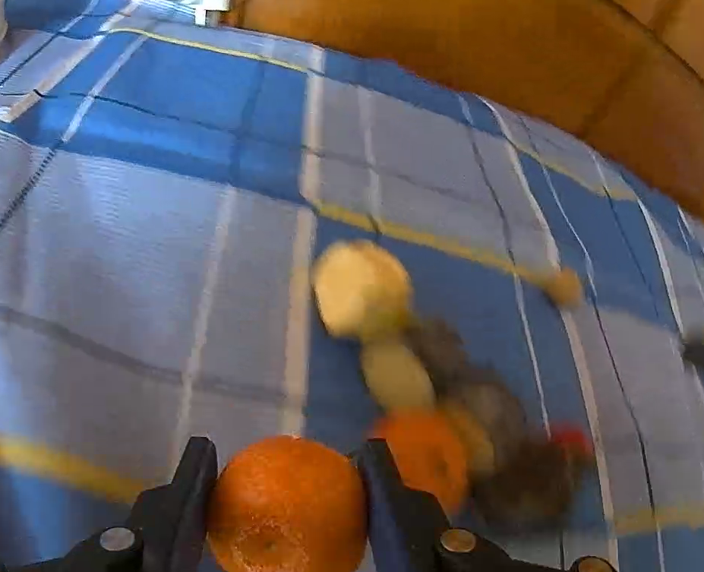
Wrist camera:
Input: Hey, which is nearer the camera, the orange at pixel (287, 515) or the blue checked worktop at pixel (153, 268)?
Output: the orange
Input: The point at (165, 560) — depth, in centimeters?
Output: about 6.2 cm
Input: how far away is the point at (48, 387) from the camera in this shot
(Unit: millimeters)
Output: about 124 mm
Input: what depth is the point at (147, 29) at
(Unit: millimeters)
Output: about 303 mm
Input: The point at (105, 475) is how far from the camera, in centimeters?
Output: about 11.9 cm
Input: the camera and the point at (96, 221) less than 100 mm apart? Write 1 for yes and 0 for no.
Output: 0
